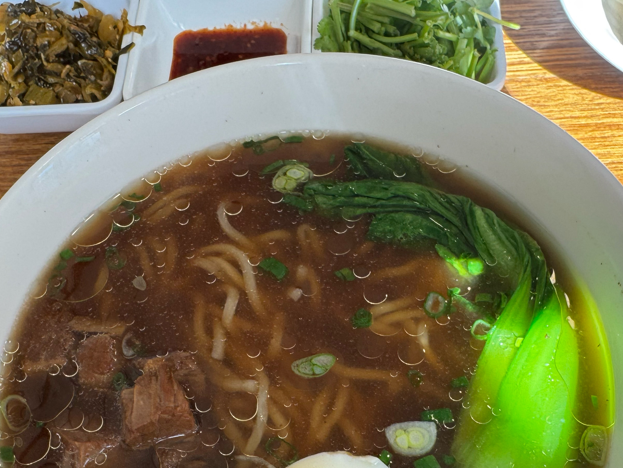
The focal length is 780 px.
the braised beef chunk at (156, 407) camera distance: 0.19 meters
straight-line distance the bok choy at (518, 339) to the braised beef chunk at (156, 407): 0.09 meters
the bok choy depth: 0.19 meters
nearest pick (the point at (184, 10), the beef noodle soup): The beef noodle soup
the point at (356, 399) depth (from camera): 0.20 meters
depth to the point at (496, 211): 0.20 meters
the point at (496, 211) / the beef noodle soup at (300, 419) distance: 0.07 meters
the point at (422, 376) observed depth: 0.20 meters
